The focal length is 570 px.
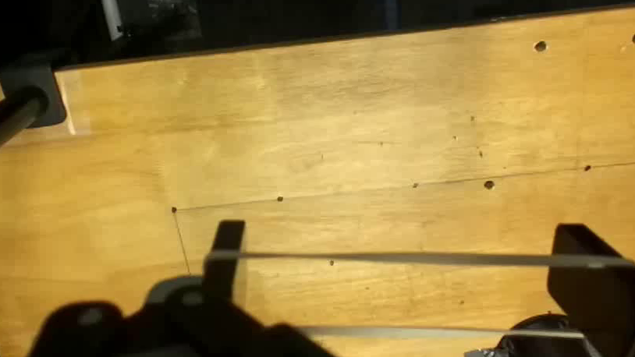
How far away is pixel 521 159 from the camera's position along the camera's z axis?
0.538m

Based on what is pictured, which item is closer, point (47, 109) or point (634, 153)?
point (47, 109)

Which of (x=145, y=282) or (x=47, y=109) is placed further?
(x=145, y=282)

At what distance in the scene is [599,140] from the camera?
1.750 ft

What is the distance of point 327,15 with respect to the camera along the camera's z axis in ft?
4.679

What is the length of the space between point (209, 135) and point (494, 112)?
257mm

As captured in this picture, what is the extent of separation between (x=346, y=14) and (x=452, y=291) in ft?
3.241

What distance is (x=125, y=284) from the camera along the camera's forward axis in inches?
22.95

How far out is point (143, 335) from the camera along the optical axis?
0.111 meters

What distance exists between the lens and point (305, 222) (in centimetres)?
55.7

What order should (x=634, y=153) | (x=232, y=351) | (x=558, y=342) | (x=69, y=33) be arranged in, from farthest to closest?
(x=69, y=33)
(x=558, y=342)
(x=634, y=153)
(x=232, y=351)

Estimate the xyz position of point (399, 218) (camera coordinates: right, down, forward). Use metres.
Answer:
(0.079, 0.039, 0.557)

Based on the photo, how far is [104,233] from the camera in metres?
0.557

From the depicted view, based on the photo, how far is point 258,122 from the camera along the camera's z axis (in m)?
0.513

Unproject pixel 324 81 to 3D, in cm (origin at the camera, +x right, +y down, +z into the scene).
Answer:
(0.5, -8.5, 49.9)

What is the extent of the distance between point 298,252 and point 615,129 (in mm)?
314

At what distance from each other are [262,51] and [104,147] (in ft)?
0.564

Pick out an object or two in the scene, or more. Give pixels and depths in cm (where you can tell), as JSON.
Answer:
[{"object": "rubber band", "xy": [399, 258]}, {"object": "cup", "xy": [534, 351], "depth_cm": 60.9}]
